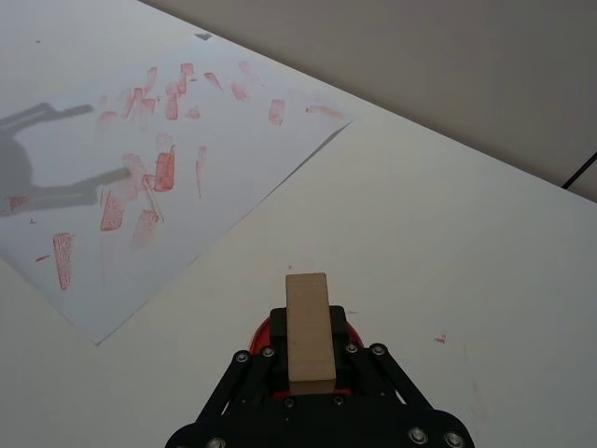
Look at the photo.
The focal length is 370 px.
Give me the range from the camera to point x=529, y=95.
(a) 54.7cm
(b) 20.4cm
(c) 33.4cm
c

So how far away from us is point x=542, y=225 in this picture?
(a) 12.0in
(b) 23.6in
a

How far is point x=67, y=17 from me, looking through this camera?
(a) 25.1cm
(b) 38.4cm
b

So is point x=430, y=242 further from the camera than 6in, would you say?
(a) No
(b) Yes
b

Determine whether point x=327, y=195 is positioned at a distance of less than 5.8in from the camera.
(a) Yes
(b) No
b

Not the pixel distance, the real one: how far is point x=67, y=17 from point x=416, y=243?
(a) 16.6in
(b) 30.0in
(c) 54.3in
a

